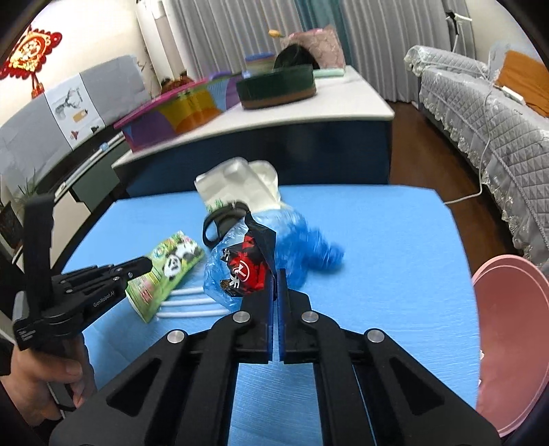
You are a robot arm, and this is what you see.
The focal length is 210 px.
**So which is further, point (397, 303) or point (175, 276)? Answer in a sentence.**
I think point (175, 276).

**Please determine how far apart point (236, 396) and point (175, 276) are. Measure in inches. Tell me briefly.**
5.8 inches

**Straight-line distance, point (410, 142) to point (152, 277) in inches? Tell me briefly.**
About 50.6 inches, straight-line.

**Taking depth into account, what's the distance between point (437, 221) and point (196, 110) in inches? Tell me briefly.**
Best guess: 15.7 inches.

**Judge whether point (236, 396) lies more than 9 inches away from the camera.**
no

